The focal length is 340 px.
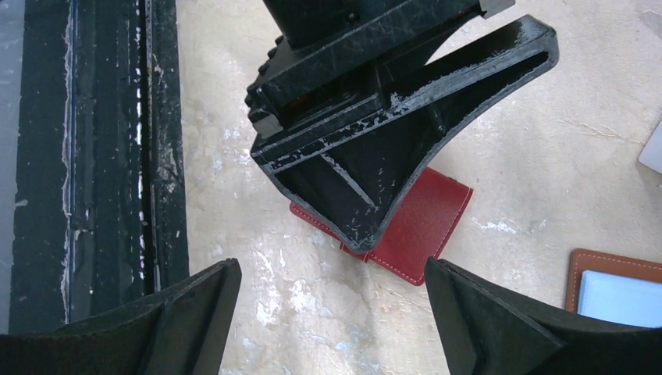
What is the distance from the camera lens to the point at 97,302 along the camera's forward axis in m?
0.263

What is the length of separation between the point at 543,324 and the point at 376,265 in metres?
0.173

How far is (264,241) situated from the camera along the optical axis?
0.845 feet

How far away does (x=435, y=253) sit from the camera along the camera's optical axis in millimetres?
220

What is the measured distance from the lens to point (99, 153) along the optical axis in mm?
283

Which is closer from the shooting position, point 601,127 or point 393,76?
point 393,76

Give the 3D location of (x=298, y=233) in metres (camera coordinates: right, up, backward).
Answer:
(-0.029, -0.032, -0.255)

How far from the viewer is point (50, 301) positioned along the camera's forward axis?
0.864ft

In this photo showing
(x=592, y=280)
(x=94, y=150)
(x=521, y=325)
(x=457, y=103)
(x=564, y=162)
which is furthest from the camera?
(x=94, y=150)

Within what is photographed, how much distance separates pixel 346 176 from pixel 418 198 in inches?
3.91

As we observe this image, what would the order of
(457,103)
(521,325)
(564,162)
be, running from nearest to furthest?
(521,325) < (457,103) < (564,162)

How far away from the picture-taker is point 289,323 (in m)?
0.246

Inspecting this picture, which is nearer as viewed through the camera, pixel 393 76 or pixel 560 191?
pixel 393 76

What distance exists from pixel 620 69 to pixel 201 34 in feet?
1.089

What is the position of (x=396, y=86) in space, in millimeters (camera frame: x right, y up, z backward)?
(20, 35, -112)

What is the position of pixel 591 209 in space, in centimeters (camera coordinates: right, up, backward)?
(17.6, -1.3, -23.1)

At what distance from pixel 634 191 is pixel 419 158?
0.649 feet

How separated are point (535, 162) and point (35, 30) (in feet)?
1.444

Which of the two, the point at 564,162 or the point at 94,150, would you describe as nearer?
the point at 564,162

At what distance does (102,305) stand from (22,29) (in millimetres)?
264

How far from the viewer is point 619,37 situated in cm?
24.7

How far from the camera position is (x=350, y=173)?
140 millimetres

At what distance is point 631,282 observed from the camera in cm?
21.3
